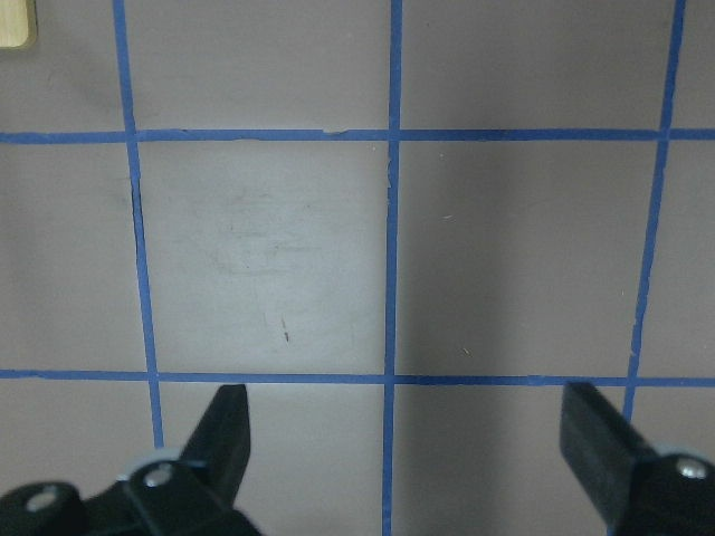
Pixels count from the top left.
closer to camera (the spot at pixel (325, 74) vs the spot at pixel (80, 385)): the spot at pixel (325, 74)
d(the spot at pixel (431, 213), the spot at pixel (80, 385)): 39.3 centimetres
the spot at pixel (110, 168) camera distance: 48.0 centimetres
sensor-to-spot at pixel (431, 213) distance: 48.3 centimetres
